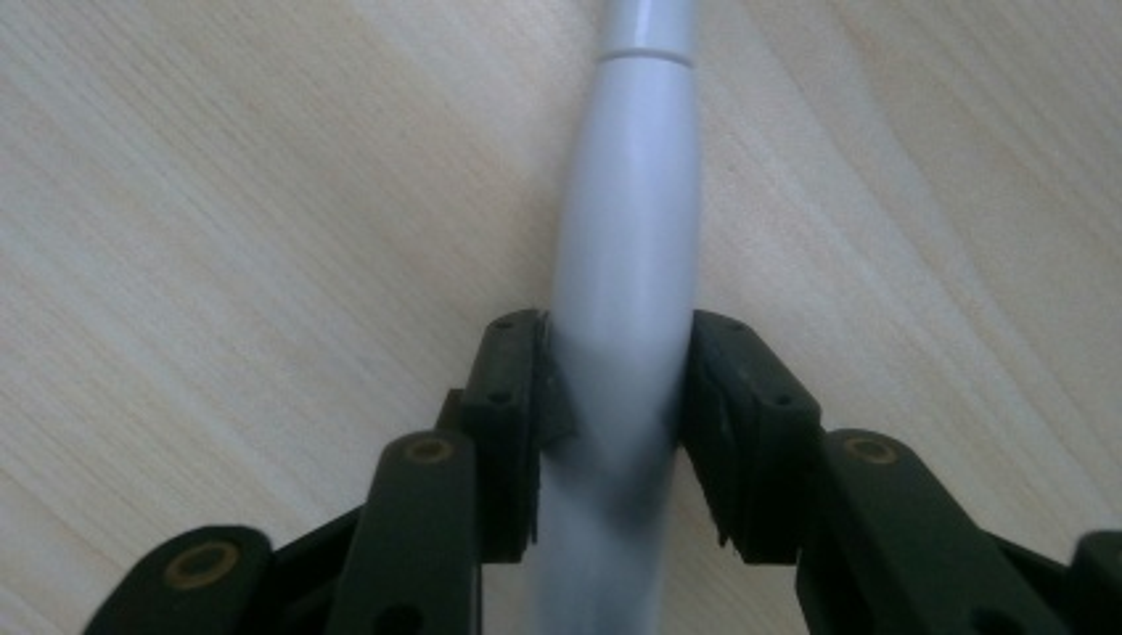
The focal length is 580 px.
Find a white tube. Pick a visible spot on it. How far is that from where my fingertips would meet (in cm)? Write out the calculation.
Where the fingertips would meet: pixel (605, 350), depth ≈ 11.2 cm
White tube: pixel (620, 310), depth ≈ 8.5 cm
Forward = object depth - fingertip depth = 8.5 - 11.2 = -2.7 cm
Right of the fingertips ≈ 0.0 cm
Down from the fingertips ≈ -0.7 cm
Total distance = sqrt(forward^2 + right^2 + down^2) = sqrt((-2.7)^2 + 0.0^2 + (-0.7)^2) = 2.8 cm
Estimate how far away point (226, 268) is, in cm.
11.7
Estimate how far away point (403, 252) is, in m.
0.117
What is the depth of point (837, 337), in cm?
12.1
